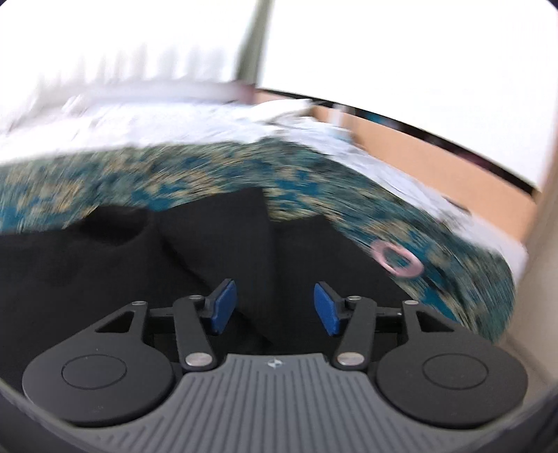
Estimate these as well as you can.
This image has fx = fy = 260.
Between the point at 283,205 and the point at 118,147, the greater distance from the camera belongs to the point at 118,147.
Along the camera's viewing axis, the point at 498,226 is 46.8 cm out.
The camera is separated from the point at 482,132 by 47.7 cm.
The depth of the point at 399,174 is 63.0 cm.
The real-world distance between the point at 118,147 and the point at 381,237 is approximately 56.2 cm.
